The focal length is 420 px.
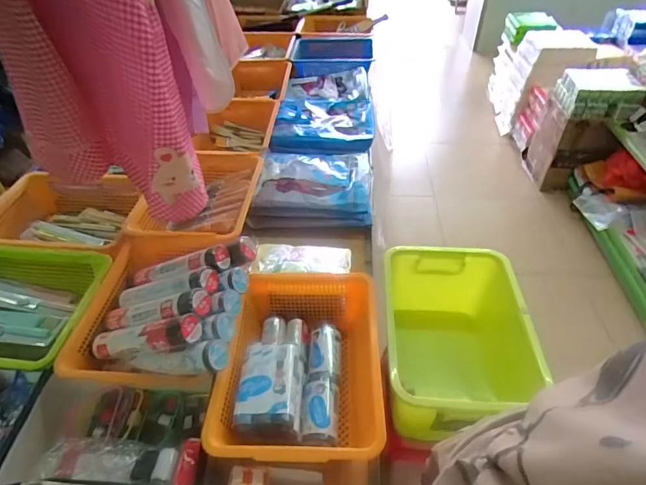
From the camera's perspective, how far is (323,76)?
66.14 inches

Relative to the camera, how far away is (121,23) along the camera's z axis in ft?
1.932

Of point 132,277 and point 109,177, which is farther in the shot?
point 109,177

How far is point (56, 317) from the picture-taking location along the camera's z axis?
0.913m

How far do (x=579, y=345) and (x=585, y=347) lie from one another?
0.026 m

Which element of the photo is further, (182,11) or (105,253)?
(105,253)

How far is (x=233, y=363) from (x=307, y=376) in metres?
0.153

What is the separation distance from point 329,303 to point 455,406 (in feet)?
1.174

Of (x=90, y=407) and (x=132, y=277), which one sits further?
(x=132, y=277)

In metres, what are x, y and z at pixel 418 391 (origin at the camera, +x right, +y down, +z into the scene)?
(0.352, 0.547, 1.538)

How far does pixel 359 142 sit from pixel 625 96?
63.11 inches

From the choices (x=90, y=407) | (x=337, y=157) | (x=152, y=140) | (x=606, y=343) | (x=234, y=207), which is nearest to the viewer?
(x=152, y=140)

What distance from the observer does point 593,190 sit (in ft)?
6.897

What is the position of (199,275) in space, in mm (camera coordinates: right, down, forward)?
(-226, 60, 769)

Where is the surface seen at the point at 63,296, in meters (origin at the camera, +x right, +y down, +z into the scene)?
(-0.588, 0.121, 0.950)

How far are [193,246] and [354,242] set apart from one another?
0.410 meters

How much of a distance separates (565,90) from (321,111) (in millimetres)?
1423

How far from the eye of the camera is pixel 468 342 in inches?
57.67

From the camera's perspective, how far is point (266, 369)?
73.1cm

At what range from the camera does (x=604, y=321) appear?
5.727ft

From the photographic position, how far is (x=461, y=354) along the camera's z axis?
1.491 m

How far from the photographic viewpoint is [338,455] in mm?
631

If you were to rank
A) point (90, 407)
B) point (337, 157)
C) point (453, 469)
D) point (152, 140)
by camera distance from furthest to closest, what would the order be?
1. point (337, 157)
2. point (90, 407)
3. point (152, 140)
4. point (453, 469)
